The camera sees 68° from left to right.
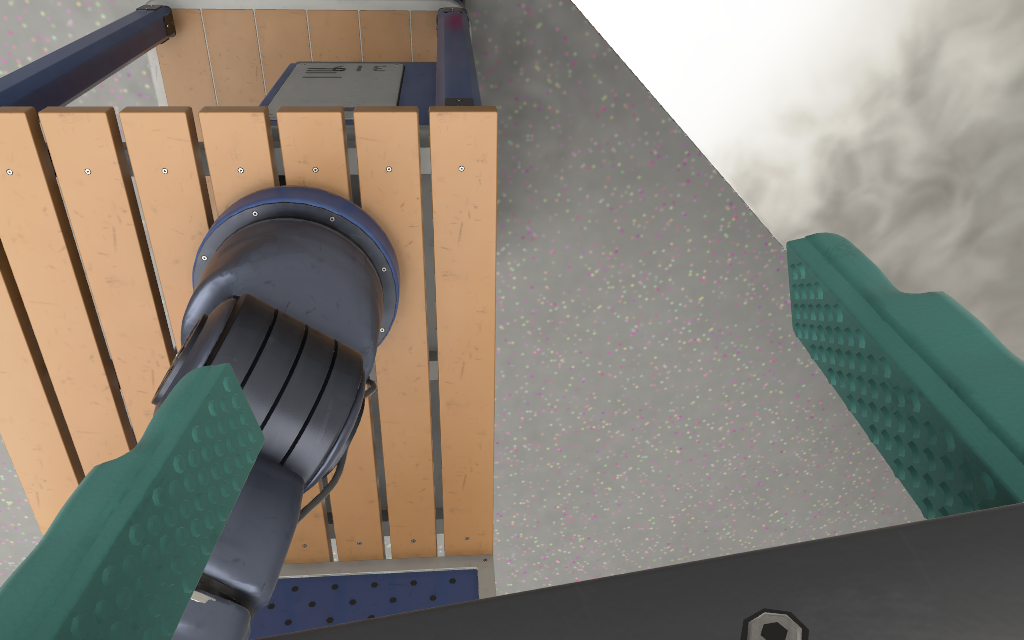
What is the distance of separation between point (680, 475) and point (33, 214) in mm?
1759

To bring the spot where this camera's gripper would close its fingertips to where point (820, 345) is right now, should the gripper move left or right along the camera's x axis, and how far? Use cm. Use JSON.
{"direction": "right", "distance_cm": 5.5}

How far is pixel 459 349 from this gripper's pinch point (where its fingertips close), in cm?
70.2

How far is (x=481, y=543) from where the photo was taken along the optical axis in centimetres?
101.2

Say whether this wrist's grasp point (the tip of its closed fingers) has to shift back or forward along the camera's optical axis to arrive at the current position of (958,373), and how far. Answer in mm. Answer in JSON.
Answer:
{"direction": "back", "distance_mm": 57}

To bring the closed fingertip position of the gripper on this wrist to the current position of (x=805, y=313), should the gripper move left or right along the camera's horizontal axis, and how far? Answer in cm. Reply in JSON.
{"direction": "right", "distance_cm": 5.4}

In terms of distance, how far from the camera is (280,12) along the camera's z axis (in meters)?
1.283

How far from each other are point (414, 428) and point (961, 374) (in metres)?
0.835

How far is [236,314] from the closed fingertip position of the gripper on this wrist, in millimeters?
454

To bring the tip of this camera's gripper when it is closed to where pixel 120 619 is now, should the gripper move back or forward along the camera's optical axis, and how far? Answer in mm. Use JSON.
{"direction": "back", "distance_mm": 46}

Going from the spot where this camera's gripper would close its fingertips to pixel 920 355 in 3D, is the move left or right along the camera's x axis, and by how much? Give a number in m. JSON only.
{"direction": "right", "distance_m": 0.055}

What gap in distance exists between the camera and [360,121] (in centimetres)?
71.2

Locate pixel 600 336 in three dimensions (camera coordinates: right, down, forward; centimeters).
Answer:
(21.6, 4.0, 186.6)

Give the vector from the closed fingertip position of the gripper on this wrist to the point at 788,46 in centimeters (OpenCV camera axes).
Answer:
(23.5, -23.7, 49.5)

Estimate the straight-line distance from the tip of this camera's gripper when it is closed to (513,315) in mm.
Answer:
1662

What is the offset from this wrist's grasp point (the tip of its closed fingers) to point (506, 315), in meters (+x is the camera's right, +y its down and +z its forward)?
(-0.012, -0.016, 1.661)

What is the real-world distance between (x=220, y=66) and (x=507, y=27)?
0.536 metres

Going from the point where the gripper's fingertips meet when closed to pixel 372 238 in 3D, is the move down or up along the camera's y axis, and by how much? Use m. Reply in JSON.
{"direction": "up", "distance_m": 0.083}

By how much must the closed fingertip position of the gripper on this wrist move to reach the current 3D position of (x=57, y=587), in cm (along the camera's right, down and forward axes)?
(-5.9, 3.0, -5.2)

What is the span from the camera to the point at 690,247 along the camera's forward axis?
175.8 centimetres
